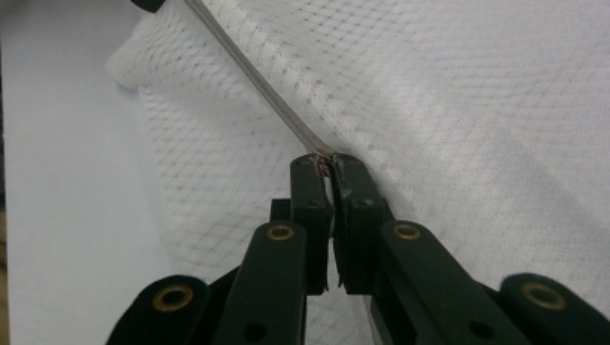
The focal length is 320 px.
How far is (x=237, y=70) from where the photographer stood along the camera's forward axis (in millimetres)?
141

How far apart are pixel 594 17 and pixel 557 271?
0.402 feet

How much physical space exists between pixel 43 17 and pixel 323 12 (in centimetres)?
21.6

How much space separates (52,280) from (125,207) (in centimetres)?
4.9

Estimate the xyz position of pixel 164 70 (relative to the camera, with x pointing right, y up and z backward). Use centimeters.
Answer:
(-7.3, 5.3, -16.8)

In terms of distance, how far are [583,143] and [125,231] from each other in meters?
0.209

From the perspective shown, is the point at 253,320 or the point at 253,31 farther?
the point at 253,31

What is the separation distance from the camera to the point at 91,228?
0.544ft

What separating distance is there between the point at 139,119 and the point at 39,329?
113 mm

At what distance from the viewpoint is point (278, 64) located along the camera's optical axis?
0.363 ft

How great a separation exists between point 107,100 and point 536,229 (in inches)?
9.09

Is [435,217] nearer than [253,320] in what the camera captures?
No

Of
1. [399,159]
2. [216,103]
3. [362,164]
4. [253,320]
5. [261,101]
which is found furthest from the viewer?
[216,103]

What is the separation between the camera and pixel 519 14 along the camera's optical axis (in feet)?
0.517

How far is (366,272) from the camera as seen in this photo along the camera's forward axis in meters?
0.079

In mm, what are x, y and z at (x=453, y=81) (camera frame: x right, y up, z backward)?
(70, 43, -151)

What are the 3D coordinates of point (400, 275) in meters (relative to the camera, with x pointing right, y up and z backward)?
(0.018, -0.019, -0.061)

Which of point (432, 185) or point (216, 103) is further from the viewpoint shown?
point (216, 103)

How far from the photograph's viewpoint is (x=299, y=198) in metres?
0.079

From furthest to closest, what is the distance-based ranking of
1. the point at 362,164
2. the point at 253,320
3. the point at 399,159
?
the point at 399,159 → the point at 362,164 → the point at 253,320

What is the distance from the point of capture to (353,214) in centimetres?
7.5

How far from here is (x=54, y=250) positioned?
16.6 cm

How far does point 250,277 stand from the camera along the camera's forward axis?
57 mm
